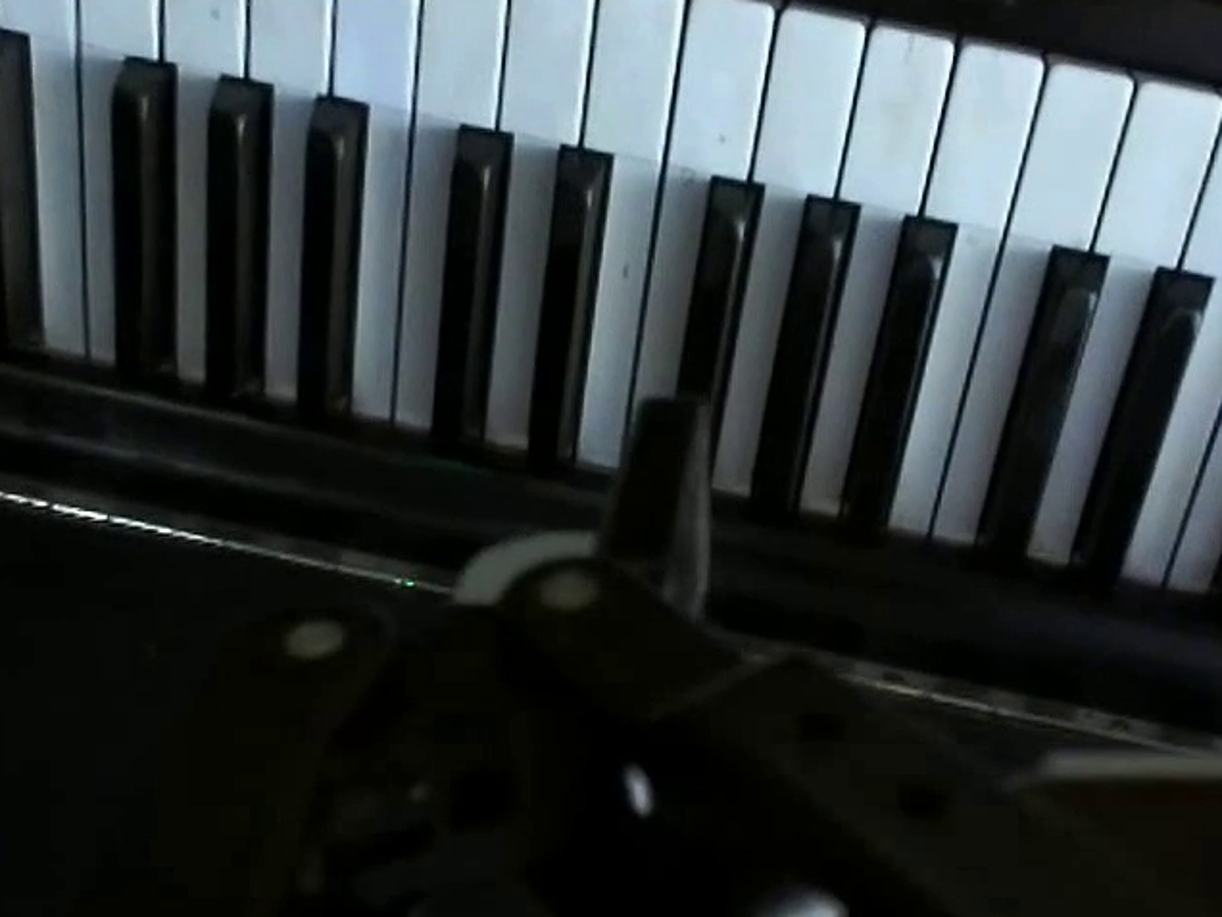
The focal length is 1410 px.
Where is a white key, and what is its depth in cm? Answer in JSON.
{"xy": [815, 54], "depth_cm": 36.7}
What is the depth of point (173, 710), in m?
0.34
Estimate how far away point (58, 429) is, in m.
0.40
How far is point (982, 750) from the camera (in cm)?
37.1
